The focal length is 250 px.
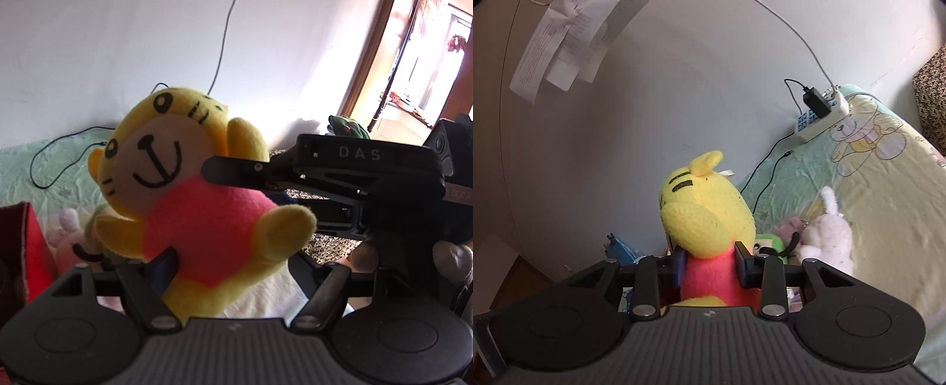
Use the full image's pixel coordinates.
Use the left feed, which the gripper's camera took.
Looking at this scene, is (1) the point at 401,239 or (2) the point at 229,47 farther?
(2) the point at 229,47

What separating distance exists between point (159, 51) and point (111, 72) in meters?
0.142

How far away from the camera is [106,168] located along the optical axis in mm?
152

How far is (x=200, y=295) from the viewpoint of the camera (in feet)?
0.425

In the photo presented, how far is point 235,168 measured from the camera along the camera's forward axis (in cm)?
14.2

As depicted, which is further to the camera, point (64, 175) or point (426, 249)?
point (64, 175)

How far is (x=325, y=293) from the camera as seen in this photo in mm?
75

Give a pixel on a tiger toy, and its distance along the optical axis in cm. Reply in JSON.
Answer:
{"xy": [196, 203], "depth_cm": 14.2}

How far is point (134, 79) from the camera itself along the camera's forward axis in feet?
1.866

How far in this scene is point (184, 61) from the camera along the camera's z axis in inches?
24.23

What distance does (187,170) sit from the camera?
0.151 m

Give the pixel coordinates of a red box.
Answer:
(16,253)

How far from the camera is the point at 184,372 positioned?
0.041 meters

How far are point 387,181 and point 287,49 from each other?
2.826 feet

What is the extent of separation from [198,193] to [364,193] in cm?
9.6

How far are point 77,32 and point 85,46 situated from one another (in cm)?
4.6

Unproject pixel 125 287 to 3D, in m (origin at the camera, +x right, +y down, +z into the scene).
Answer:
(-0.040, 0.034, 0.077)

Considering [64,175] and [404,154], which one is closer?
[404,154]

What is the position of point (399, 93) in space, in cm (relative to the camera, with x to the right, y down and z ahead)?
(126.3, -76.7, 146.4)
